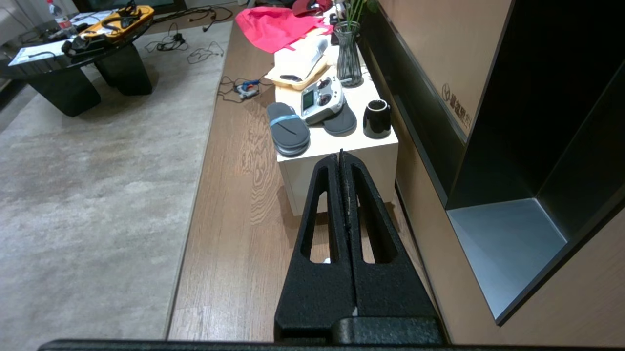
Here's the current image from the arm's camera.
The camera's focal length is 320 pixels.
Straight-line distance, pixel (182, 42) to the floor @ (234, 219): 1.96 m.
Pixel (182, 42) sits 2.61 m from the camera.
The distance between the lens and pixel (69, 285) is 1.20 m.
